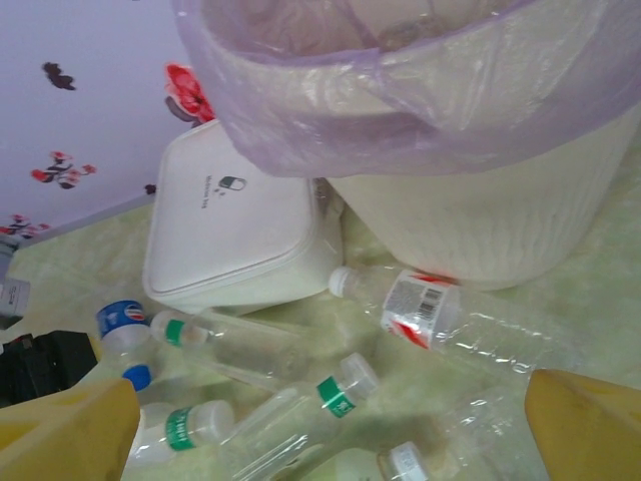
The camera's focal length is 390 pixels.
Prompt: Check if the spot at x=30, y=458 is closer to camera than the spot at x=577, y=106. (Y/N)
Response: Y

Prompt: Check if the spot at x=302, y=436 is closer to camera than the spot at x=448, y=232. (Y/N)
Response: N

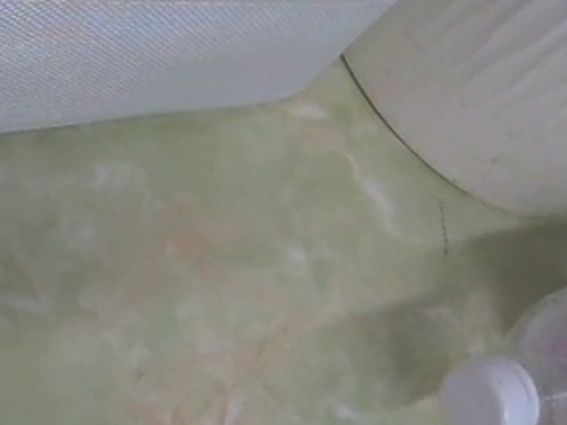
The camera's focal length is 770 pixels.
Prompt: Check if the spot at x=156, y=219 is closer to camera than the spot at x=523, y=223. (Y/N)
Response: Y

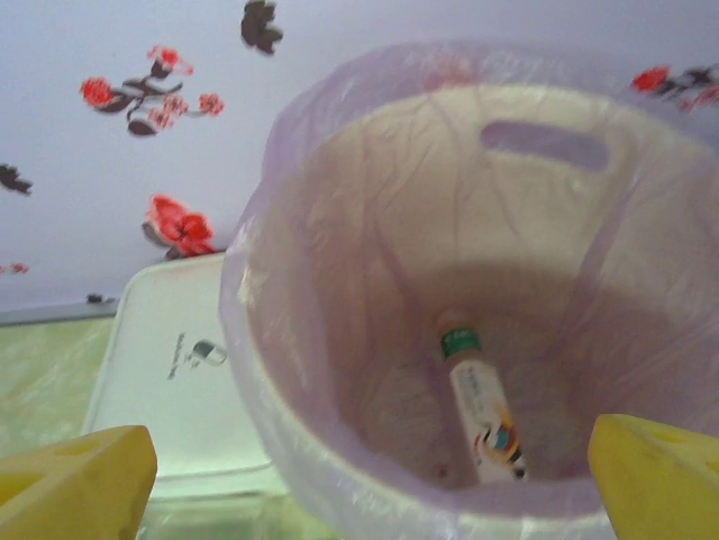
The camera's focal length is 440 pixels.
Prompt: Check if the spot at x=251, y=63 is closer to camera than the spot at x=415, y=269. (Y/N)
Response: Y

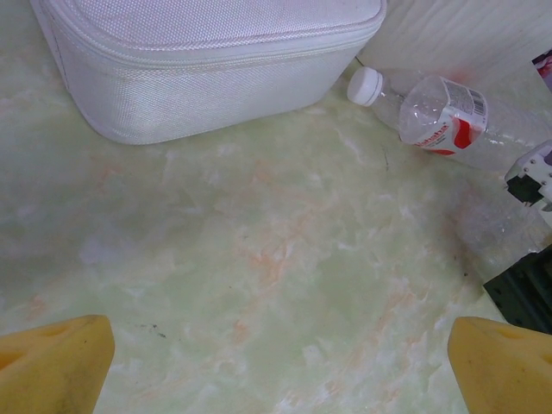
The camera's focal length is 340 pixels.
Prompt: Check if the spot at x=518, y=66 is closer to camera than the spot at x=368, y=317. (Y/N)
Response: N

